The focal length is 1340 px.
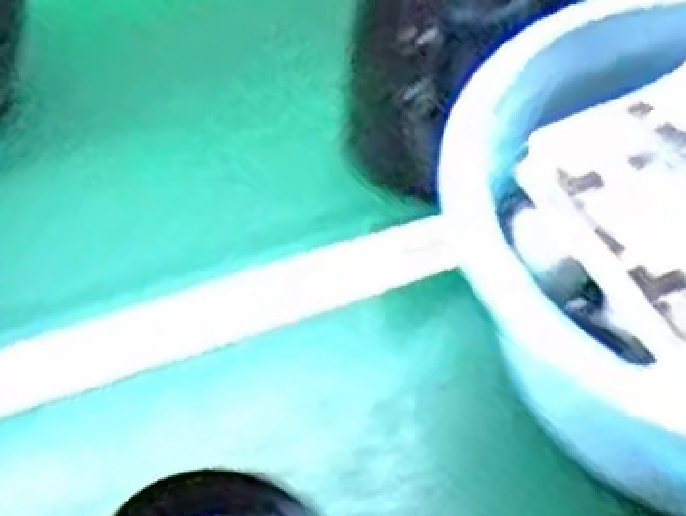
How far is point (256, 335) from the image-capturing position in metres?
0.807

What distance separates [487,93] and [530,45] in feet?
0.175

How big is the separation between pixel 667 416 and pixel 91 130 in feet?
1.610

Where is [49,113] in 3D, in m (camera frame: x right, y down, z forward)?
(-0.208, -0.103, 0.959)

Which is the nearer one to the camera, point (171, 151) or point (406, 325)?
point (406, 325)

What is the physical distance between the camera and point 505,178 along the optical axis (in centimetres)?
78.2

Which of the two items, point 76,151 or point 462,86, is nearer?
point 462,86

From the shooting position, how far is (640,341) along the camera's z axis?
0.727 m

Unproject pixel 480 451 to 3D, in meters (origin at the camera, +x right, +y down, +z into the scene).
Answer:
(0.077, 0.109, 0.750)

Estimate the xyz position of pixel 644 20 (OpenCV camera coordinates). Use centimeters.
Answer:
(18.7, -14.7, 83.4)

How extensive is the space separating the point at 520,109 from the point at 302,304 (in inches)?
6.95

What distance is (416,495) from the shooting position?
0.728 meters

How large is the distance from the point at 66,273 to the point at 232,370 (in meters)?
0.238

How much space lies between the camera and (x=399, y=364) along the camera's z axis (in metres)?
0.792

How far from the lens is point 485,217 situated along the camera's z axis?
2.552ft

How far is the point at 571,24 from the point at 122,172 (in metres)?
0.352

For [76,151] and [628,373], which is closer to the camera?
[628,373]

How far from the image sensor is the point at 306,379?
77.2cm

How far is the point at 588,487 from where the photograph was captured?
2.447 feet

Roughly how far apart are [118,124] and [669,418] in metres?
0.494

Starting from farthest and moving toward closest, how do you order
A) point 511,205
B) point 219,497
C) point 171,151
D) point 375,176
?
1. point 171,151
2. point 375,176
3. point 511,205
4. point 219,497

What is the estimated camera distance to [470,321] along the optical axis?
0.827 metres

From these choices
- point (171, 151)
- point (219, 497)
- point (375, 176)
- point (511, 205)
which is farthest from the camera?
point (171, 151)
